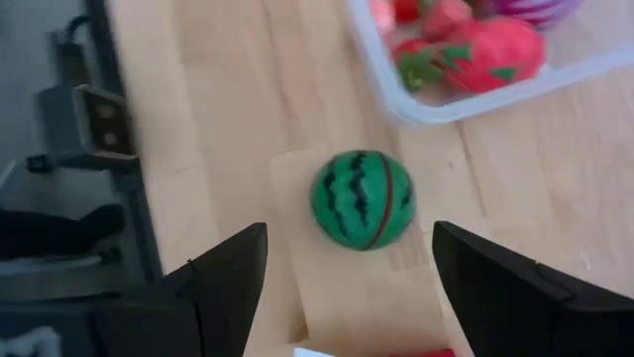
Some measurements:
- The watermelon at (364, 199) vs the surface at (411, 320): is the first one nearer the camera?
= Yep
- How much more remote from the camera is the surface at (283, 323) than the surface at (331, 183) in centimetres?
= 4.8
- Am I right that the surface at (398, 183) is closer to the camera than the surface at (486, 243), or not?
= Nope
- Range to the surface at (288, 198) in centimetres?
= 22.8
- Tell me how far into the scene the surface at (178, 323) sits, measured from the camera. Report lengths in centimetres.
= 5.2
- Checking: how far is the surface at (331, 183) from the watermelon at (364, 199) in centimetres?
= 2.0
